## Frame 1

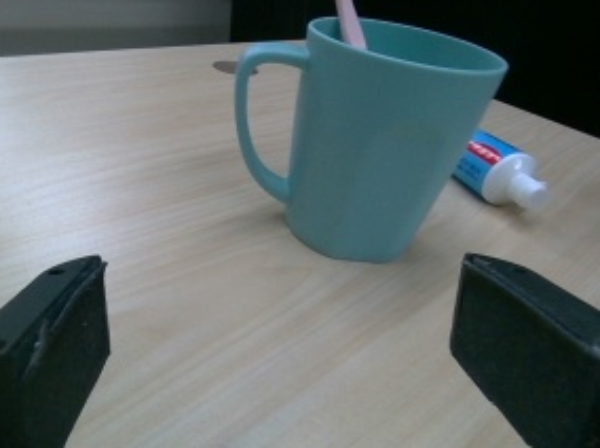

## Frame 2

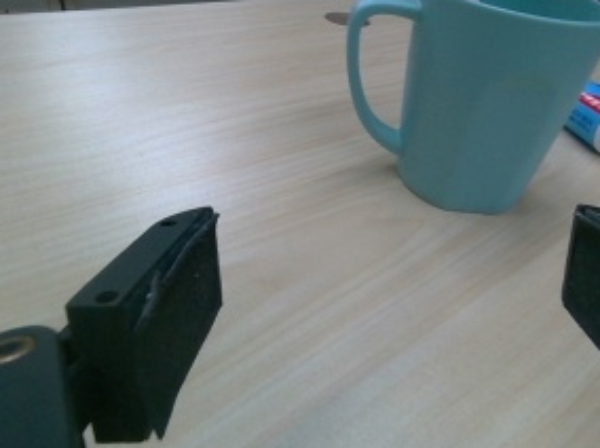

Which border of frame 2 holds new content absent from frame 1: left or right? left
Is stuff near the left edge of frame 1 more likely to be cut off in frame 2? no
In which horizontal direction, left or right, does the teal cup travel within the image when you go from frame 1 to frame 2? right
